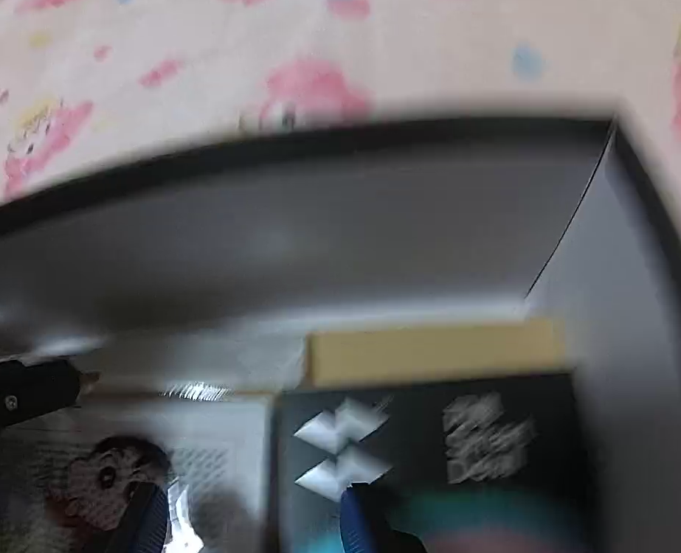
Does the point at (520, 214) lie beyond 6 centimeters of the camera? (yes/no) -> yes
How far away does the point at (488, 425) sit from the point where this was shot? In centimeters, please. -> 12.5 centimeters
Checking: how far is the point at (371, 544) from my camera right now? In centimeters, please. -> 8.3 centimeters
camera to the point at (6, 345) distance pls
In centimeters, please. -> 18.6 centimeters
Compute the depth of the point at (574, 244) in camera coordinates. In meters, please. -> 0.149 meters
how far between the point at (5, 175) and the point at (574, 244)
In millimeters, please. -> 326 millimeters
